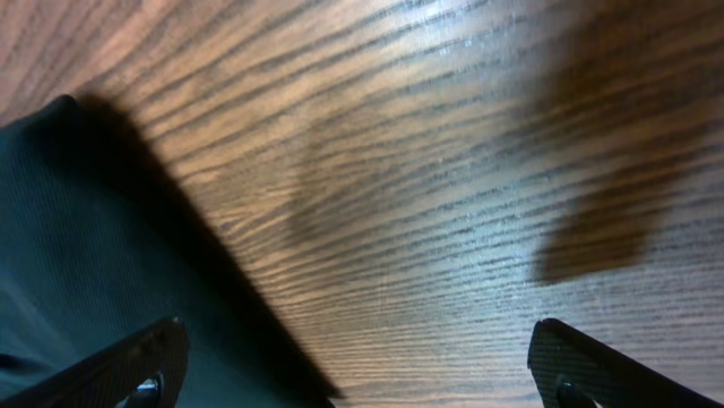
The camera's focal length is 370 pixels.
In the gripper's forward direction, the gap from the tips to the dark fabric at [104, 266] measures 43mm.
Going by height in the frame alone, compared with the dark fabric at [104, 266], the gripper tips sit lower.
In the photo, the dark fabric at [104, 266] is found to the left of the gripper.
